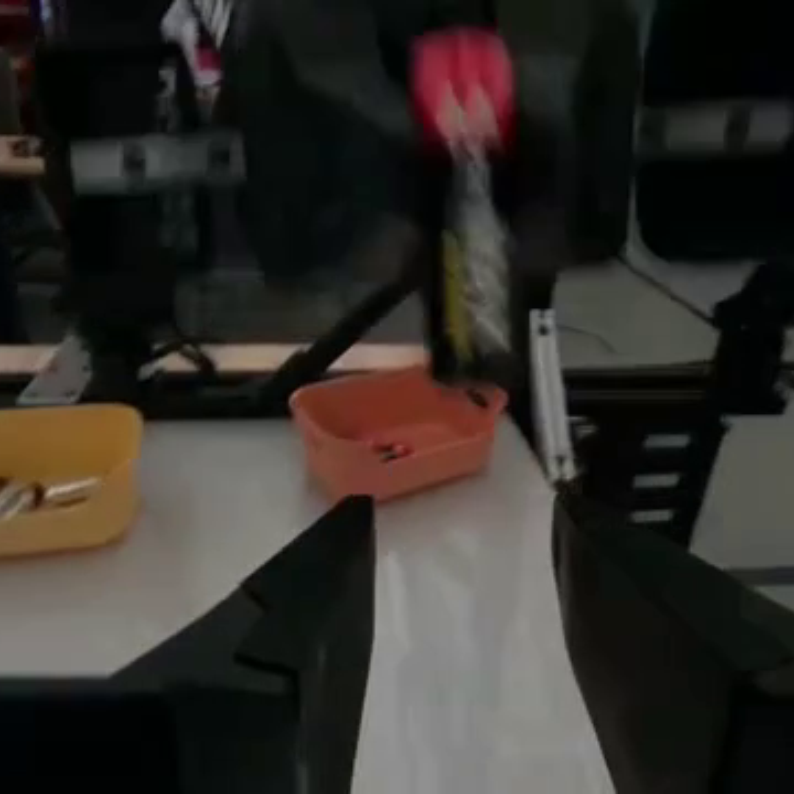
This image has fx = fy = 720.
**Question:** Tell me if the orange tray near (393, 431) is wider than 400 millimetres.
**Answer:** no

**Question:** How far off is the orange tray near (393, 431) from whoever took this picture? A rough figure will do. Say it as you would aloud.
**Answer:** six hundred nine millimetres

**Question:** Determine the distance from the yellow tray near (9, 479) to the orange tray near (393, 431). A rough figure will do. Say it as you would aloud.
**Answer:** two hundred ninety-five millimetres

